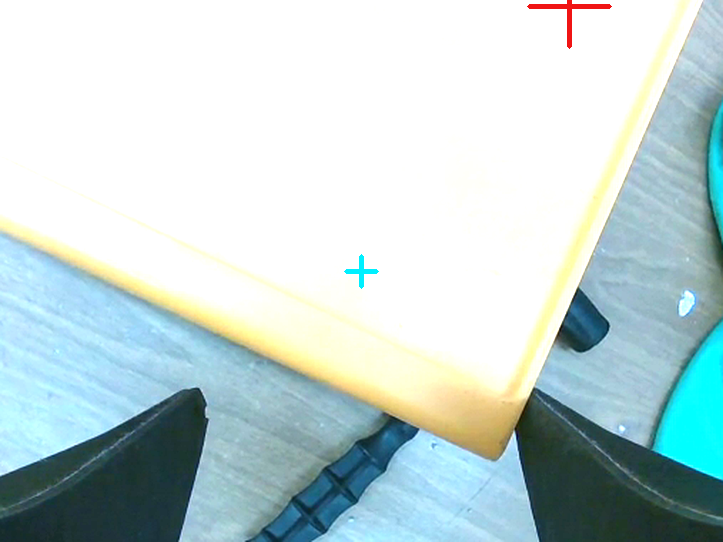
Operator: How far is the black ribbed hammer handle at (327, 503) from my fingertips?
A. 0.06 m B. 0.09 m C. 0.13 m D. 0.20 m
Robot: C. 0.13 m
